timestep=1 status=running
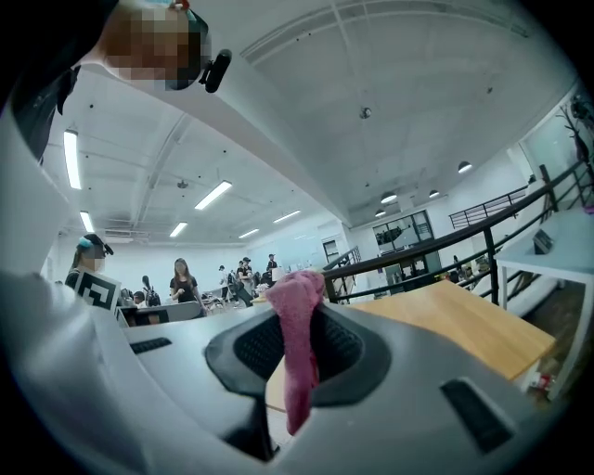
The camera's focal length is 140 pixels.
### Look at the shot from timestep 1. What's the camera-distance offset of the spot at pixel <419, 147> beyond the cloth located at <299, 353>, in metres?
Around 2.93 m.

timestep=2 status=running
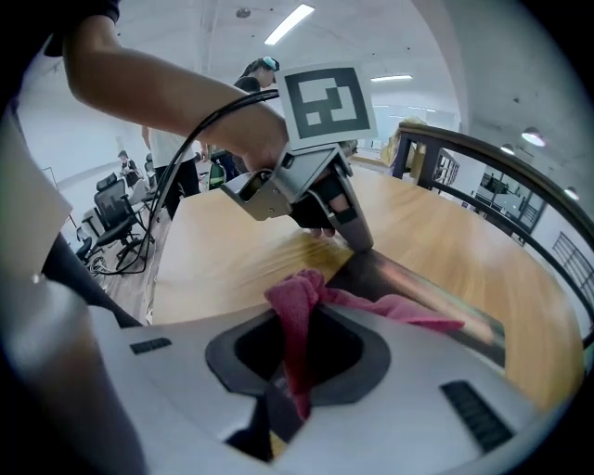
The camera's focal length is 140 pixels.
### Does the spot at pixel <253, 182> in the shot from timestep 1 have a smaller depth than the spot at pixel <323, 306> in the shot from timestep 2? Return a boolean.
False

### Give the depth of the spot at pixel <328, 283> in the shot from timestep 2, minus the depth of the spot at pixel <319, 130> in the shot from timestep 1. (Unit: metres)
-2.30 m.

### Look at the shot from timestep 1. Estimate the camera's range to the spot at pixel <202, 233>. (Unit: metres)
Around 5.35 m.

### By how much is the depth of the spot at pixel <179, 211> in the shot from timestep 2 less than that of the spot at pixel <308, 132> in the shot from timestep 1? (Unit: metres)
2.15 m.

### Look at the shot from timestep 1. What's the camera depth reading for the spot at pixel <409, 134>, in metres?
Around 2.61 m.

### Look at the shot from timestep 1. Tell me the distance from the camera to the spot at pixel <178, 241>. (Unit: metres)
Around 4.45 m.

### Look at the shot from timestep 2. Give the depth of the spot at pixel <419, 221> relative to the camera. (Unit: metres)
Around 0.24 m.

